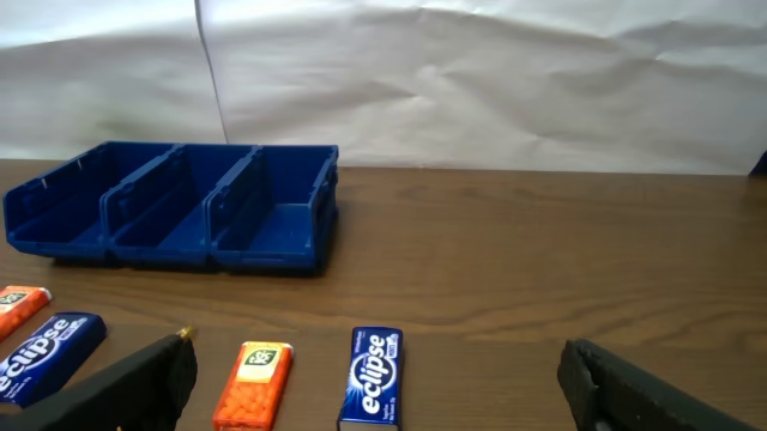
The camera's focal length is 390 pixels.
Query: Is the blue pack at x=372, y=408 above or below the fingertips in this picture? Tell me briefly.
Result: The blue pack at x=372, y=408 appears below the fingertips in the picture.
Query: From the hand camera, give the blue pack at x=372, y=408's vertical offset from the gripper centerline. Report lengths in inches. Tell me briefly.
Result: That's 5.3 inches down, gripper frame.
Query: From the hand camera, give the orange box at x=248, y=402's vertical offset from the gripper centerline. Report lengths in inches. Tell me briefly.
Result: That's 5.9 inches down, gripper frame.
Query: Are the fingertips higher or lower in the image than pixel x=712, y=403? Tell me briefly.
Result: In the image, the fingertips appear higher than pixel x=712, y=403.
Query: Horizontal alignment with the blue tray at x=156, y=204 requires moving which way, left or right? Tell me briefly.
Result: left
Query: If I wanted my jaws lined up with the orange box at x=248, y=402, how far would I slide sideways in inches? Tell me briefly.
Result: Looks like 3.4 inches left.
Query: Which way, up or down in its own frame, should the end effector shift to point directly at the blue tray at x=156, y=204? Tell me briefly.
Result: The gripper should go down.
